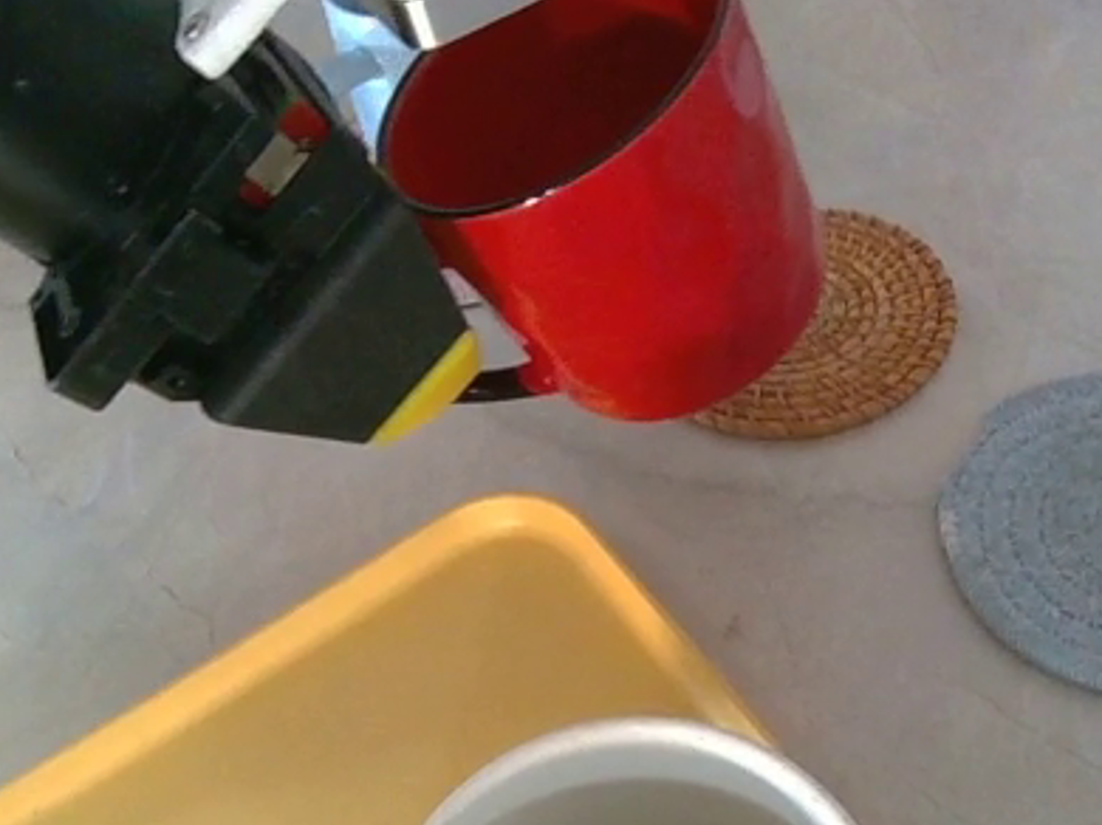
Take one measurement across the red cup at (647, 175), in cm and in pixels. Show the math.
Physical span ≈ 7.6 cm
Edge pixels: (475, 290), (772, 94)
Span in the image = √((772 − 475)² + (290 − 94)²) = 356 px
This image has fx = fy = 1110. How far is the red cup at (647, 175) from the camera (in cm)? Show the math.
Depth = focal length × physical span / span in the image = 1110 × 7.6 / 356 = 23.7 cm
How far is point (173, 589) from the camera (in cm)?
36.9
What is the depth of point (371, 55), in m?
0.389
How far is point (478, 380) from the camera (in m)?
0.276
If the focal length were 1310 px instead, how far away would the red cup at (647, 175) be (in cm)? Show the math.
Depth = focal length × physical span / span in the image = 1310 × 7.6 / 356 = 28.0 cm
